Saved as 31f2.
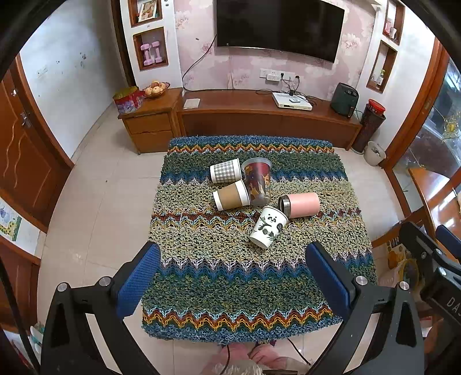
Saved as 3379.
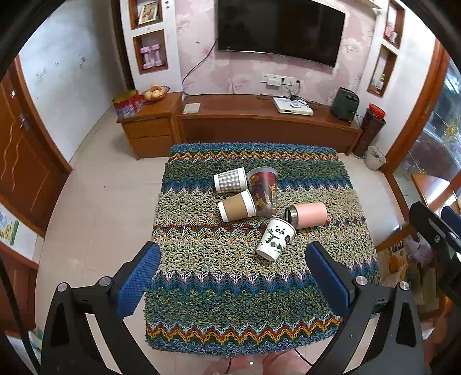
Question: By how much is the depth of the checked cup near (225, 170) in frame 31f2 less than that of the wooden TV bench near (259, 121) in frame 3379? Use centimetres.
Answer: 83.8

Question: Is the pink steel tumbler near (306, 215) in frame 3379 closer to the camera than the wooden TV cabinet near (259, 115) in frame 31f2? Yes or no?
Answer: Yes

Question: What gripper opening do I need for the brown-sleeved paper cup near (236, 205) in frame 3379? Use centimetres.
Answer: 8.0

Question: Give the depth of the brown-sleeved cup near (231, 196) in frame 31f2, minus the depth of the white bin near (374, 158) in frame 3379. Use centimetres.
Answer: -95.6

